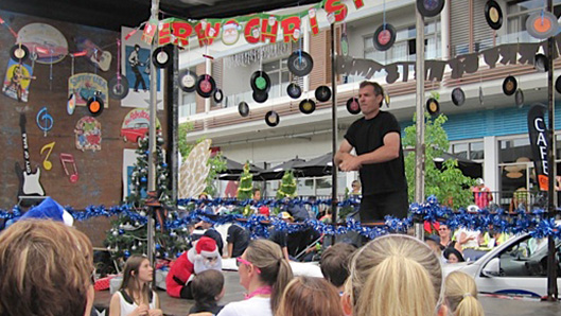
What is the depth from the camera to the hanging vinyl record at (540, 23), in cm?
654.3
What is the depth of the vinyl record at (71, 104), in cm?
1005.5
